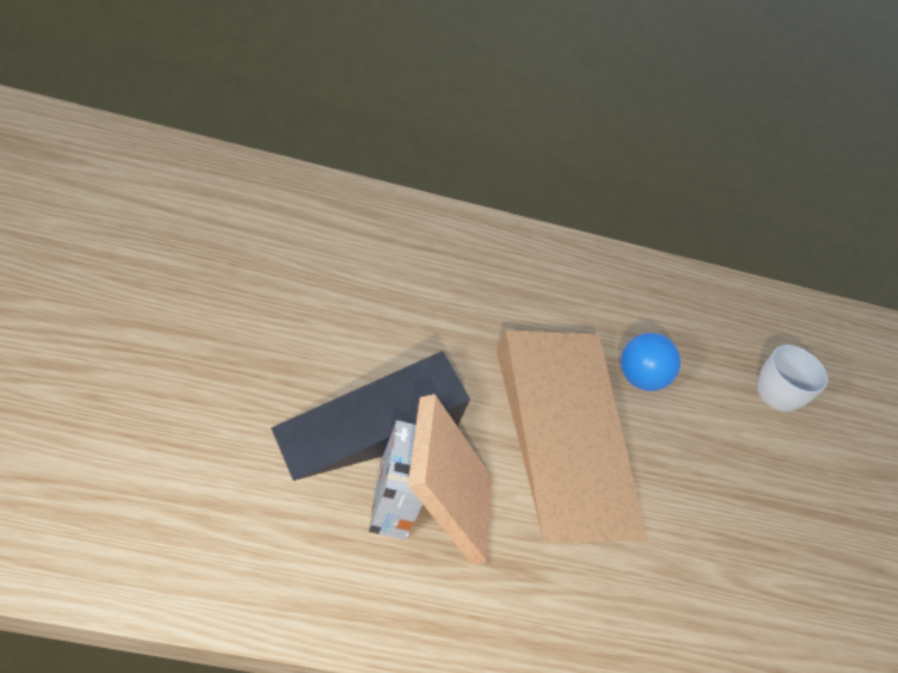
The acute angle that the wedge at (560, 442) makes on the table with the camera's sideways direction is 80 degrees.
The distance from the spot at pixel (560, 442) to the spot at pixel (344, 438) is 8in.
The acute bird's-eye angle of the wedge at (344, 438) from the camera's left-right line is 27 degrees.
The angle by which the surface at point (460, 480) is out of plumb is 39 degrees.
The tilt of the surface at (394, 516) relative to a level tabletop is 90 degrees.
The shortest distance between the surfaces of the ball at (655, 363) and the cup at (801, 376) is 4in.
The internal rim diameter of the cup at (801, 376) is 2in.
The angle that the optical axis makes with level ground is 47 degrees.
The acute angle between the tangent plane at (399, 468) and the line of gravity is 90 degrees.
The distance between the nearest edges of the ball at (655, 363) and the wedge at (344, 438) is 7in.
